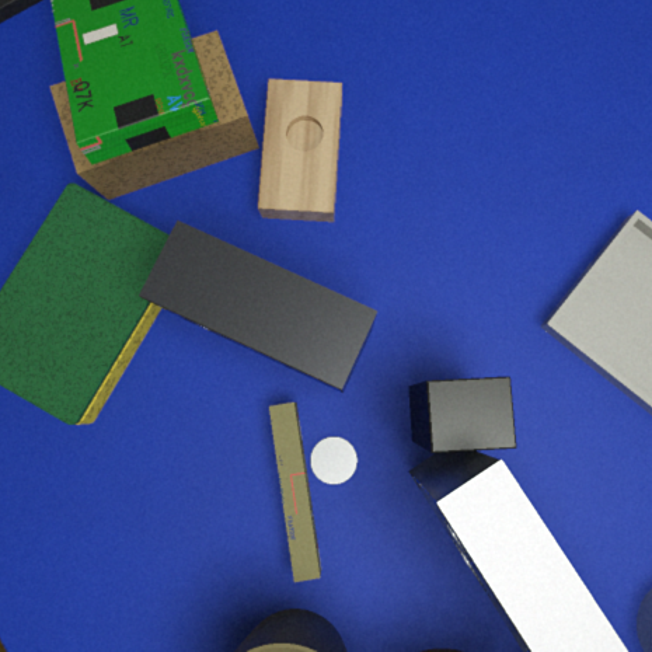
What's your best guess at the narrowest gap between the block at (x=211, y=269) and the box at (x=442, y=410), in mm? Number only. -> 31
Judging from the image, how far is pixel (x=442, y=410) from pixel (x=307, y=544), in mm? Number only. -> 113
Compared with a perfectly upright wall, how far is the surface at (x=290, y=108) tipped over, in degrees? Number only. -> 90
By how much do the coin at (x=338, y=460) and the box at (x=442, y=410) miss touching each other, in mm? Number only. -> 31
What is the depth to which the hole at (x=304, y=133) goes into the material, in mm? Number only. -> 6
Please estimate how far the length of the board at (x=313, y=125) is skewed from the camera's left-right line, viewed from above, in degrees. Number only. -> 86
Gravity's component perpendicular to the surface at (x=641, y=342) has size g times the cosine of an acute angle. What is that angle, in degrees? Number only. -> 0
